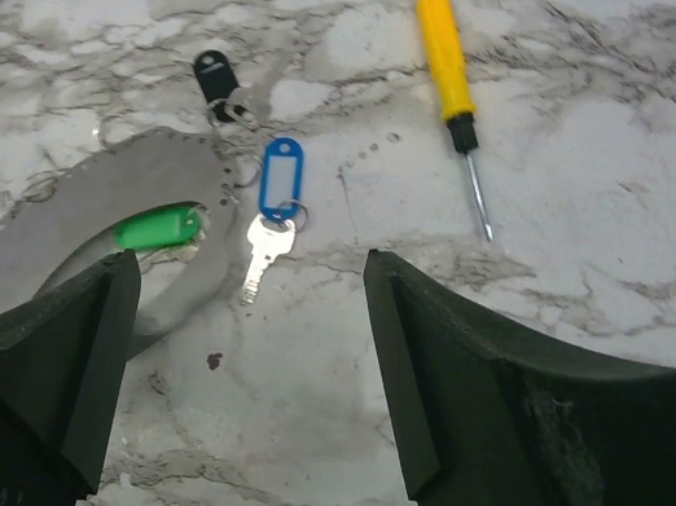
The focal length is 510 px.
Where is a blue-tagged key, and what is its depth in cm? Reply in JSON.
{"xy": [281, 181], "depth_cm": 28.3}
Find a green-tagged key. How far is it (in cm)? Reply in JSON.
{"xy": [169, 227], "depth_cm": 28.6}
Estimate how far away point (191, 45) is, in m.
0.31
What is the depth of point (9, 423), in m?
0.08
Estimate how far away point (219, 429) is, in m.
0.26
